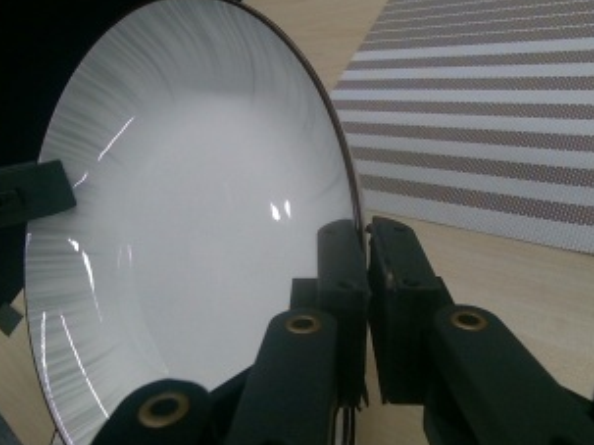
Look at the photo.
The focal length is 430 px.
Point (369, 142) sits 31 cm from the camera.
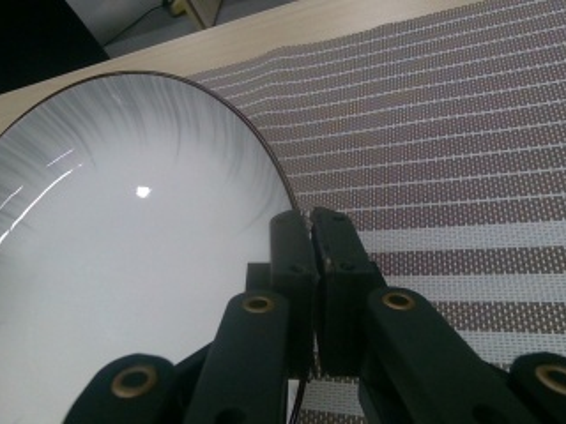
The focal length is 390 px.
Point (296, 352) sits 8 cm from the camera.
